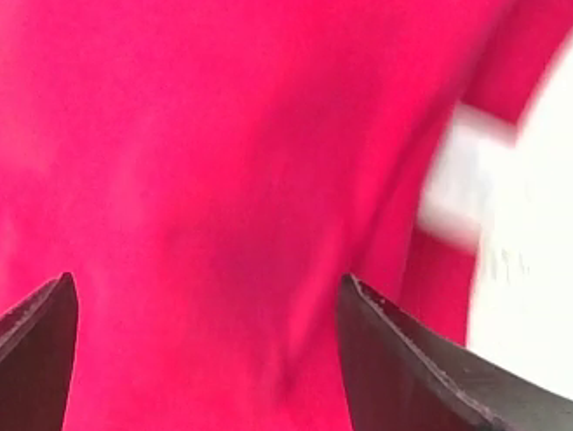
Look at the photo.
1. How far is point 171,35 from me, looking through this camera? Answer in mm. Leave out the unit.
171
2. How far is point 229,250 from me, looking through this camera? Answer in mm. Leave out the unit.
185
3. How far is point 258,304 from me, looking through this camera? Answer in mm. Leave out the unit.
189
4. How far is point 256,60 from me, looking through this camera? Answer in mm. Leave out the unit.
174
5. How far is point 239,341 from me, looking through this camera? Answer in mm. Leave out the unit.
191
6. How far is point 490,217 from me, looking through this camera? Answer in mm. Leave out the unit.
191
